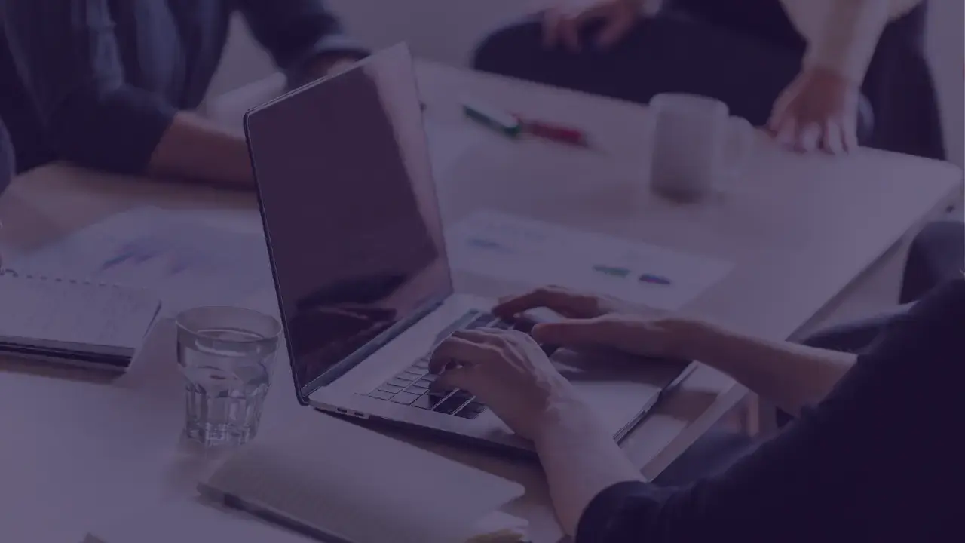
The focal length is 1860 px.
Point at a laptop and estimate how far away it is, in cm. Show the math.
Position in the image: (387, 265)
Endpoints: (268, 106), (530, 450)
Size in pixels = sqrt((530 - 268)^2 + (450 - 106)^2) = 432 px
True size ≈ 33.7 cm
Depth = focal length * true size / size in pixels = 1860 * 33.7 / 432 = 145.1 cm
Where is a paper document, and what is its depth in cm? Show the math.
Position in the image: (579, 261)
Endpoints: (446, 237), (724, 277)
Size in pixels = sqrt((724 - 446)^2 + (277 - 237)^2) = 281 px
True size ≈ 25.6 cm
Depth = focal length * true size / size in pixels = 1860 * 25.6 / 281 = 169.5 cm
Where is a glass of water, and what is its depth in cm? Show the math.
Position in the image: (225, 371)
Endpoints: (220, 444), (230, 308)
Size in pixels = sqrt((230 - 220)^2 + (444 - 308)^2) = 136 px
True size ≈ 10.0 cm
Depth = focal length * true size / size in pixels = 1860 * 10.0 / 136 = 136.8 cm
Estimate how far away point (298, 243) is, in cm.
140.3
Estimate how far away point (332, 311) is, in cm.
143.5
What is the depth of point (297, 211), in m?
1.402
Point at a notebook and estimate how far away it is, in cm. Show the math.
Position in the image: (364, 489)
Endpoints: (219, 468), (526, 524)
Size in pixels = sqrt((526 - 219)^2 + (524 - 468)^2) = 312 px
True size ≈ 21.1 cm
Depth = focal length * true size / size in pixels = 1860 * 21.1 / 312 = 125.8 cm
